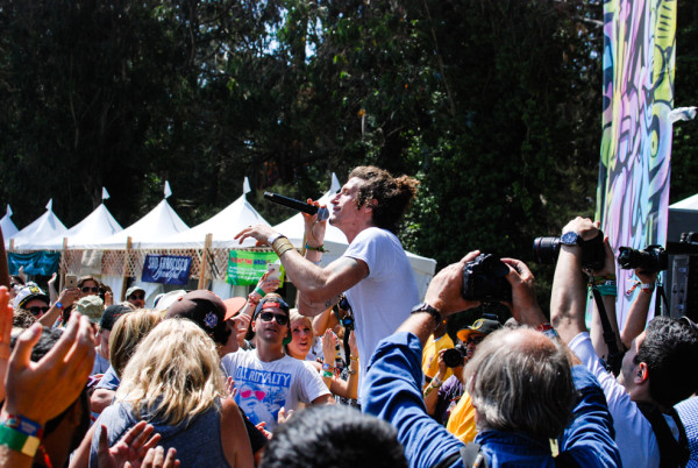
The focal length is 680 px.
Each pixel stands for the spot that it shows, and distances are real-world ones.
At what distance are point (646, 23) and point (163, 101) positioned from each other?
21.9 m

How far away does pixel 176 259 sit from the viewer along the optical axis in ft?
41.2

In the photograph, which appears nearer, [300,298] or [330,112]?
[300,298]

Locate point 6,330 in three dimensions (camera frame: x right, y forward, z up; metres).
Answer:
(-0.87, 1.72, -0.25)

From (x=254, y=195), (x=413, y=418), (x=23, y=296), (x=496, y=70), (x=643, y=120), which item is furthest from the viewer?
(x=254, y=195)

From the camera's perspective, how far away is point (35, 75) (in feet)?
79.0

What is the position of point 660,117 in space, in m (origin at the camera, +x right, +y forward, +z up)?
(2.11, 4.57, 0.79)

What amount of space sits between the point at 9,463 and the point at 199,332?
118 centimetres

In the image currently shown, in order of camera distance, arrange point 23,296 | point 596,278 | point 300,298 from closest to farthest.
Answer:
point 596,278, point 300,298, point 23,296

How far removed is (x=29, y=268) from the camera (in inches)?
711

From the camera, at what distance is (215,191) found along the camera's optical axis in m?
25.3

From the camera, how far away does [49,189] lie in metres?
24.4

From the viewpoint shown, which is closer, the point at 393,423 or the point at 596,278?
the point at 393,423

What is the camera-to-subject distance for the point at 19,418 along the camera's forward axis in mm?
1416

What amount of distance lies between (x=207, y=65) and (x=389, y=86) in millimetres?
12051

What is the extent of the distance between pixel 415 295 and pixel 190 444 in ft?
3.79

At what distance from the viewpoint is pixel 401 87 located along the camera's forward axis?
15320 millimetres

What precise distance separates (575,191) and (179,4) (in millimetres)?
15148

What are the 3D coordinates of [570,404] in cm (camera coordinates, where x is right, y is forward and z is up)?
(55, 168, -42)

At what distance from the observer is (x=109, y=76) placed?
24312mm

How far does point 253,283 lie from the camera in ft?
33.5

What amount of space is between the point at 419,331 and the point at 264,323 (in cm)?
249

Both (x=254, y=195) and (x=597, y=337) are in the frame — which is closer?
(x=597, y=337)
